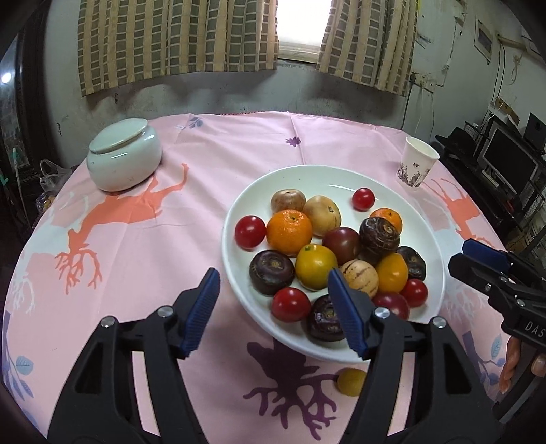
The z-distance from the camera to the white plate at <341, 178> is 29.1 centimeters.
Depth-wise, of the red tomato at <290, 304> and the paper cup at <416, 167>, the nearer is the red tomato.
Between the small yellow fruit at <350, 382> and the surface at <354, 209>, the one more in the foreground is the small yellow fruit at <350, 382>.
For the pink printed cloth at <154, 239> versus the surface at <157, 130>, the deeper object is the surface at <157, 130>.
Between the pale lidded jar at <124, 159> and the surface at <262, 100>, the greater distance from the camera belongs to the surface at <262, 100>.
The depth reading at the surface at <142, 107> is 74.1 centimeters.
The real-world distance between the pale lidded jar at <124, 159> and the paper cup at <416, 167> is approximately 46.5 centimeters.
